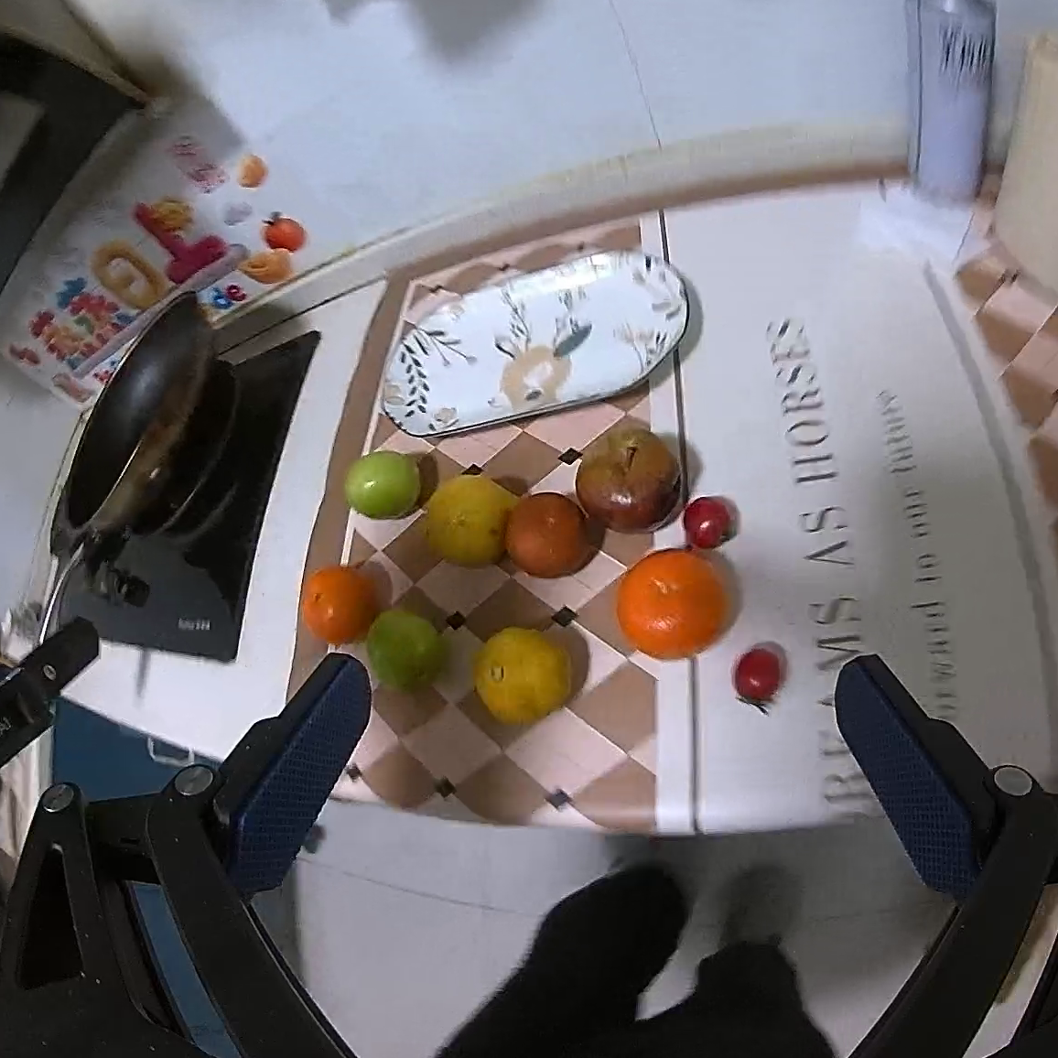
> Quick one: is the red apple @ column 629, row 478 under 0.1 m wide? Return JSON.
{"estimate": true}
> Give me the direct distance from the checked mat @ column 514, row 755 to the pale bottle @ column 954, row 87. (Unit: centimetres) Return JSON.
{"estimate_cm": 60.9}
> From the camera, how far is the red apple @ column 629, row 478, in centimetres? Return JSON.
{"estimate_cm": 33.5}
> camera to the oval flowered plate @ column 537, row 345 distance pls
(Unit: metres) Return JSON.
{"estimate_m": 0.467}
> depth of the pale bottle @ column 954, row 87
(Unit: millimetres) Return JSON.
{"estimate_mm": 301}
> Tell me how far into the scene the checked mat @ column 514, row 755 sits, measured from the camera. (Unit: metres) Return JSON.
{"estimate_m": 0.333}
